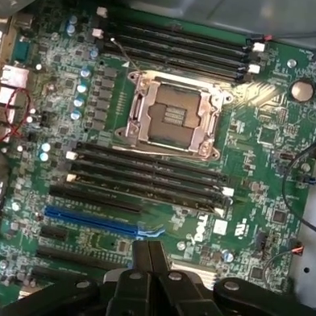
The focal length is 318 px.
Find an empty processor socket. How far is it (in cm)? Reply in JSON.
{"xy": [172, 116], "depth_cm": 30.3}
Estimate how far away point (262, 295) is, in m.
0.09
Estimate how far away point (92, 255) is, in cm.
30.7
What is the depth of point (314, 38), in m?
0.28
